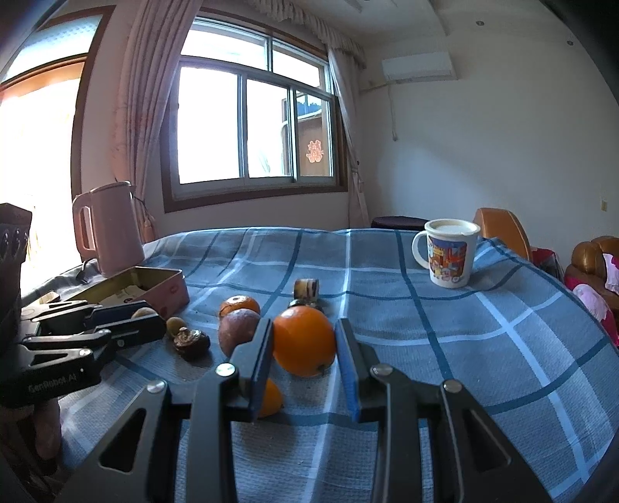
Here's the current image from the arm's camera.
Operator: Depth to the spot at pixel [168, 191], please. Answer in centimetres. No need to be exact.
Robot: 115
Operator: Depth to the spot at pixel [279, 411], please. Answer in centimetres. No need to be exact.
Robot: 15
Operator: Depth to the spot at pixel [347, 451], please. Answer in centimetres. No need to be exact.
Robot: 11
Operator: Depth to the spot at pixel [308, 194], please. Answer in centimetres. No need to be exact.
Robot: 203
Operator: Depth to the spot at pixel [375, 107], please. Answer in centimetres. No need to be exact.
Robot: 218
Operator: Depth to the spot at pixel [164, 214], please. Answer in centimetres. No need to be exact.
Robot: 116
